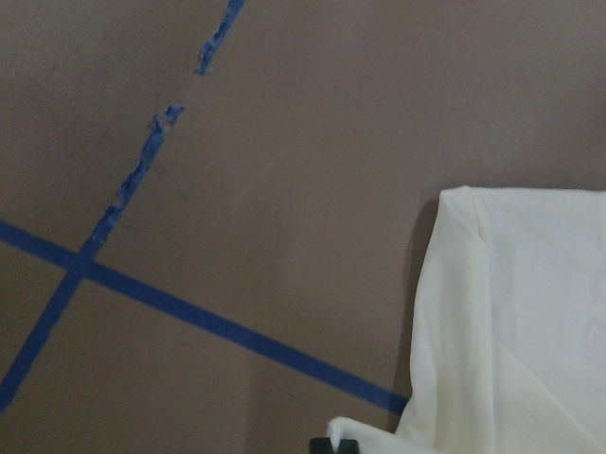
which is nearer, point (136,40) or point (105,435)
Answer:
point (105,435)
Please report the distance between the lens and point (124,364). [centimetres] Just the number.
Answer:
23.6
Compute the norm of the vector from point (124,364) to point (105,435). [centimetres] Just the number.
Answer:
3.5
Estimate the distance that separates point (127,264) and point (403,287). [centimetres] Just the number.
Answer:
16.6
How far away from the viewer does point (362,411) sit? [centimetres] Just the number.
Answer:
24.8
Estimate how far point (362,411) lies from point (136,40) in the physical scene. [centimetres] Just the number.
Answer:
28.0
